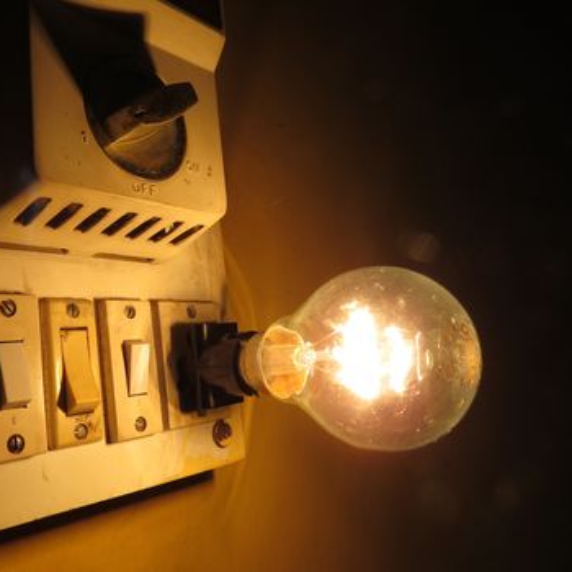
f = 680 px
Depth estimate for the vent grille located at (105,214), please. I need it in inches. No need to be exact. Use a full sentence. The camera sees the vent grille located at (105,214) at a depth of 9 in.
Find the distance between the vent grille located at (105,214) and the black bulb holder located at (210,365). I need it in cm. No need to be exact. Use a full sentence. The real-world distance between the vent grille located at (105,214) and the black bulb holder located at (210,365) is approximately 9 cm.
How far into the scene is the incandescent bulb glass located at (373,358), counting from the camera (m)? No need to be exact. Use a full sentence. The range from the camera to the incandescent bulb glass located at (373,358) is 0.28 m.
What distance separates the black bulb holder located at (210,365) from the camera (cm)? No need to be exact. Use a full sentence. Measured from the camera, the black bulb holder located at (210,365) is 29 cm away.
